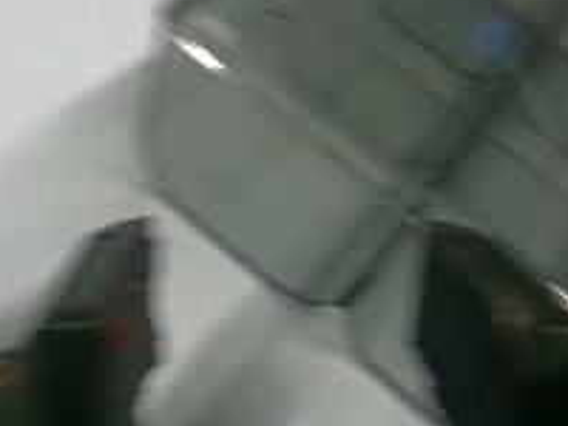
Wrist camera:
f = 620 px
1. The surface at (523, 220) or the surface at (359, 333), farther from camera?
surface at (523, 220)
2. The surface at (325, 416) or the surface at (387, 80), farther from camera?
surface at (387, 80)
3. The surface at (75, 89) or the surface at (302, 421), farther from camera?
surface at (75, 89)
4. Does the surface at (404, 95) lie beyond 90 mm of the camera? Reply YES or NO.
YES
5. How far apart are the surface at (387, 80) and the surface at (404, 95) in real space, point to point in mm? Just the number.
7
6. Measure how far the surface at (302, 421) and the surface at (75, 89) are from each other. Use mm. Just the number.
101
